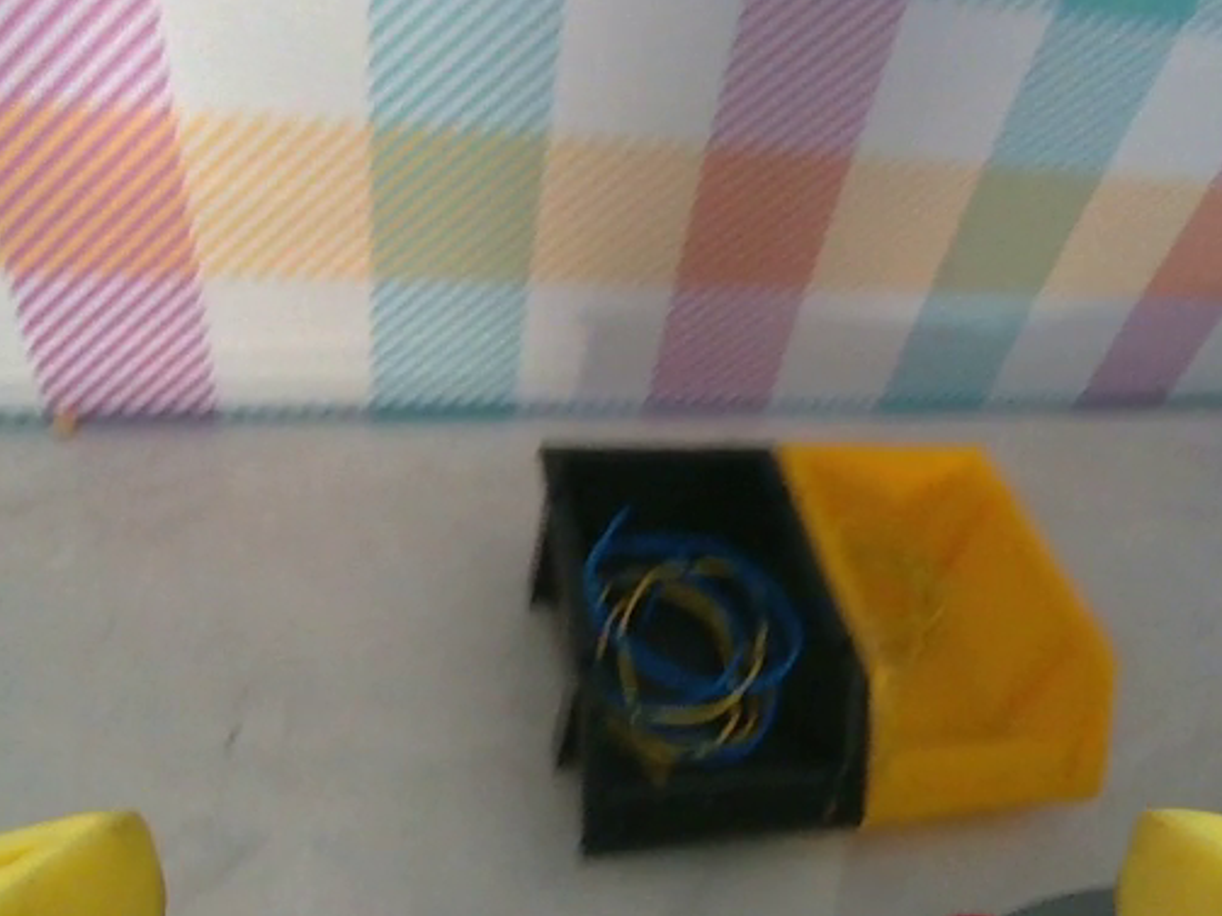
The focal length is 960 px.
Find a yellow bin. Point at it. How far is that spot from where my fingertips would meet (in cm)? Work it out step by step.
Where the fingertips would meet: at (640, 864), depth: about 9.3 cm
Yellow bin: at (989, 664), depth: about 49.0 cm
Ahead = object depth - fingertip depth = 49.0 - 9.3 = 39.7 cm
Right of the fingertips: about 18.3 cm
Down from the fingertips: about 4.8 cm
Straight-line distance = sqrt(ahead^2 + right^2 + down^2) = sqrt(39.7^2 + 18.3^2 + 4.8^2) = 44.0 cm
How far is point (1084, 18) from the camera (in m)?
0.509
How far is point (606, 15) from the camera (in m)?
0.450
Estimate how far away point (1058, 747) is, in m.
0.426
